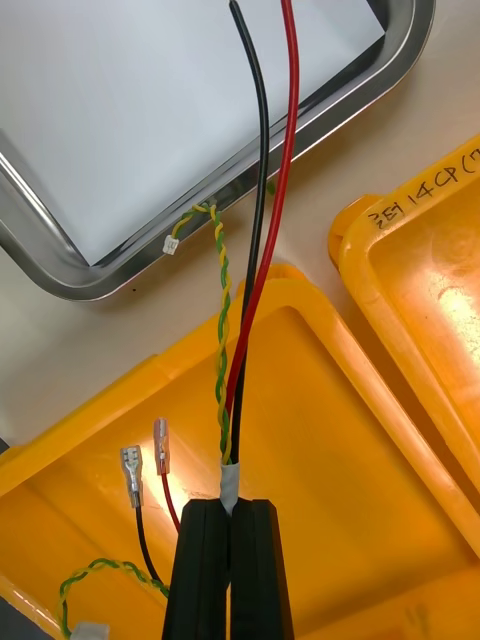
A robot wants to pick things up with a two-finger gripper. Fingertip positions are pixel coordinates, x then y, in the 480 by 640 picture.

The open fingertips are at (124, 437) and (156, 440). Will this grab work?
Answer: No

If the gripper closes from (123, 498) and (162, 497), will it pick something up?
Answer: Yes

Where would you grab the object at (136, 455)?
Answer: [[124, 501], [160, 502]]

